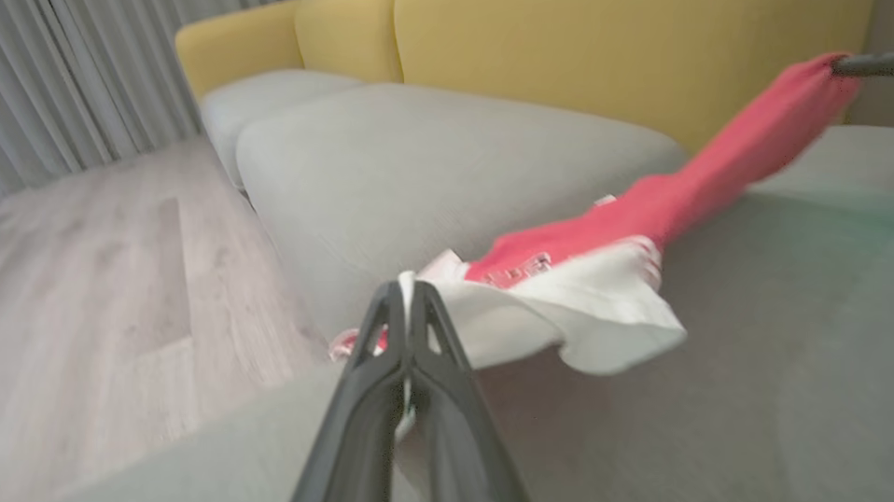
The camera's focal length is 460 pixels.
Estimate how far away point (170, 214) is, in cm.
186.1
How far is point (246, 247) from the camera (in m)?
1.44
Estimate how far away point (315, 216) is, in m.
0.68
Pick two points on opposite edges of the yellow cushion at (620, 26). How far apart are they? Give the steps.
Real size ≈ 110.5 cm
Edges: (396, 26), (866, 26)
Size in pixels = 866 − 396 = 470 px
